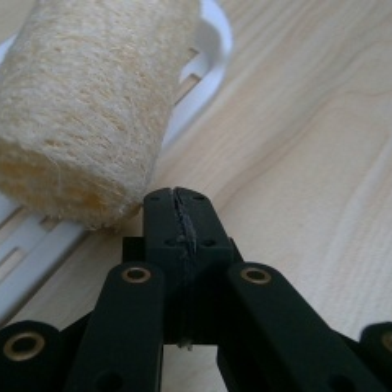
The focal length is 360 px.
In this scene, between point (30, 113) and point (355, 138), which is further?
point (355, 138)

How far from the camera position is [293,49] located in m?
0.17

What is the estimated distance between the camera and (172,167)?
130 millimetres

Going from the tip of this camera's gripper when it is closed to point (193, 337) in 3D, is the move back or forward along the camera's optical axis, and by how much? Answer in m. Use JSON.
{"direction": "back", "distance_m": 0.035}

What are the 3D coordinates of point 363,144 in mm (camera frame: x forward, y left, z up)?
(154, -66, 21)

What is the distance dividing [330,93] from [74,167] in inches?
4.81

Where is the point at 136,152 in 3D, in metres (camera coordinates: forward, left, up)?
(0.093, 0.016, 0.012)

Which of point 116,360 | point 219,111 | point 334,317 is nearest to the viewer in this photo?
point 116,360

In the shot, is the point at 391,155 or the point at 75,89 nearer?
the point at 75,89

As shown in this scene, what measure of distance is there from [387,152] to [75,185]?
0.420 feet

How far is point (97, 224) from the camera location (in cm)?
8.9

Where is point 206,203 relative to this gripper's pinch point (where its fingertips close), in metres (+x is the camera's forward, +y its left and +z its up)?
(-0.019, -0.010, 0.006)

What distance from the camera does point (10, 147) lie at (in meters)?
0.07

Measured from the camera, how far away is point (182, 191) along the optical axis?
9.8cm

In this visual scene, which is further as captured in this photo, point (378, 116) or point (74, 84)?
point (378, 116)

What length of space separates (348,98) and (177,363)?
0.422 feet

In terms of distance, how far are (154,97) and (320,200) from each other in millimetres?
76

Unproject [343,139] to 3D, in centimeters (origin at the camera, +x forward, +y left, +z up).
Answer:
(15.2, -5.8, 2.3)

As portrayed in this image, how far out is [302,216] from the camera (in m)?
0.13

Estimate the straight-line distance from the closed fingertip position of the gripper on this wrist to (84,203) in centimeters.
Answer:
3.2

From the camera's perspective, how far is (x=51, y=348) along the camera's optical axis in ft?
0.17

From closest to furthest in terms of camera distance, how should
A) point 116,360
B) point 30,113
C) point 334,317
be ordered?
point 116,360, point 30,113, point 334,317

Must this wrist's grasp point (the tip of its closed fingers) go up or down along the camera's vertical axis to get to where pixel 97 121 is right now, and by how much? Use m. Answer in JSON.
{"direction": "up", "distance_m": 0.026}

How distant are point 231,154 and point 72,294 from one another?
0.249 ft

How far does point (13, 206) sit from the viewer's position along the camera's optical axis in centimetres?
10.9

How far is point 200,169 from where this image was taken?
13.2 centimetres

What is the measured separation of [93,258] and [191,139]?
58mm
